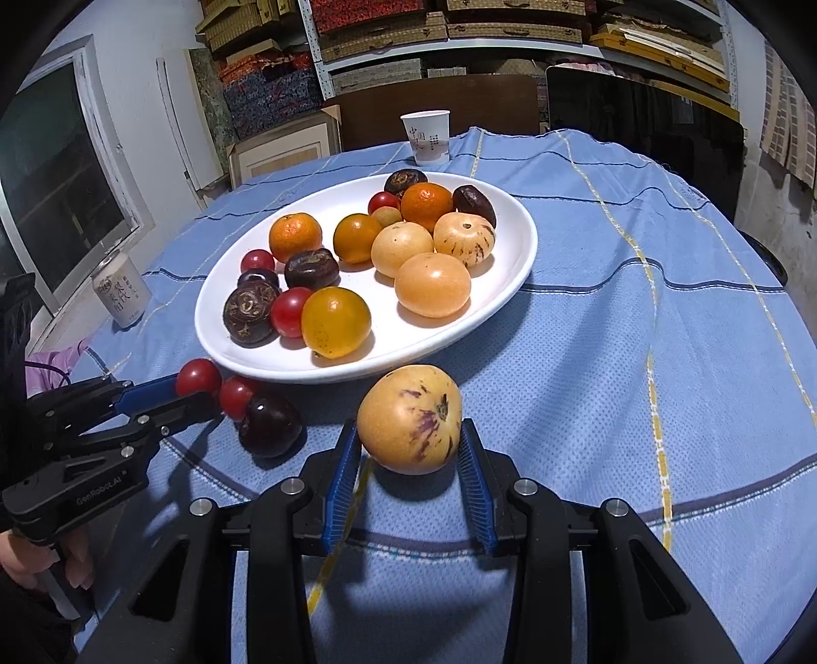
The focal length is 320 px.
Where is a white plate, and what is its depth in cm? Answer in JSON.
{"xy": [514, 231], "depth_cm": 20.1}
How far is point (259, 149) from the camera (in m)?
1.165
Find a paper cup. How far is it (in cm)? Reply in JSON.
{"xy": [427, 127], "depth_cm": 36.7}
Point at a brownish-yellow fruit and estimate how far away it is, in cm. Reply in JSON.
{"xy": [409, 418], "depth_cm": 9.9}
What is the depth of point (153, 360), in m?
0.220
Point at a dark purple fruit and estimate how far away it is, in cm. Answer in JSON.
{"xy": [270, 427], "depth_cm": 13.1}
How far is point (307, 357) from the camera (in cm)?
17.6
